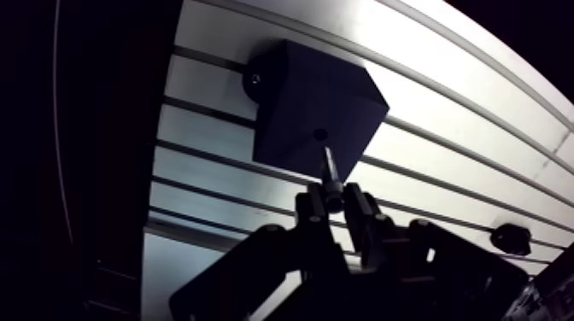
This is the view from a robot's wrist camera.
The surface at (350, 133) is 7.1 cm above the work surface.
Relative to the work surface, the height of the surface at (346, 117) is 7.0 cm.
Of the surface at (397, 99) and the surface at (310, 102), the surface at (397, 99) is lower.
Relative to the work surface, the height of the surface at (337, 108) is 7.0 cm.
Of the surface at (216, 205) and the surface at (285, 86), the surface at (285, 86) is higher.
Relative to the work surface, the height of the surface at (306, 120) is 7.0 cm.
